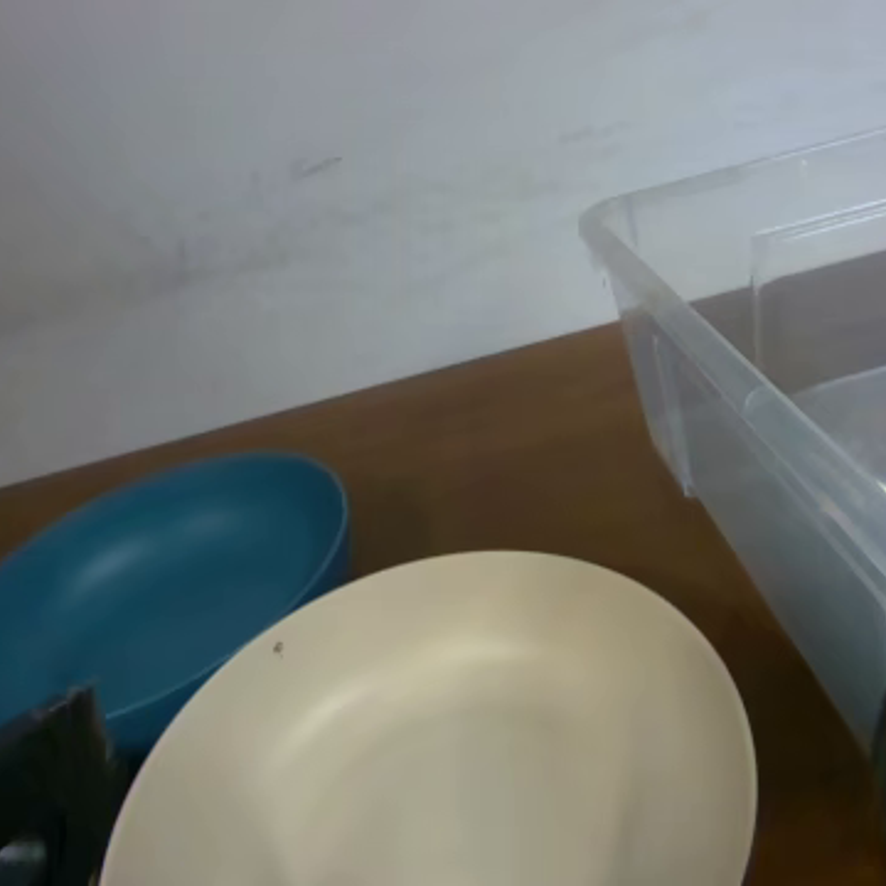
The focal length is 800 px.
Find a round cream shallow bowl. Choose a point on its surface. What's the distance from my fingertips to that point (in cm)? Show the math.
Where the fingertips would meet: at (495, 727), depth: about 9.5 cm
Round cream shallow bowl: at (476, 729), depth: about 31.3 cm
Ahead = object depth - fingertip depth = 31.3 - 9.5 = 21.8 cm
Right of the fingertips: about -1.0 cm
Down from the fingertips: about 7.8 cm
Straight-line distance = sqrt(ahead^2 + right^2 + down^2) = sqrt(21.8^2 + (-1.0)^2 + 7.8^2) = 23.2 cm
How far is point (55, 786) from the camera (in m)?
0.08
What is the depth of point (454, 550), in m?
0.42
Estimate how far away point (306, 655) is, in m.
0.32
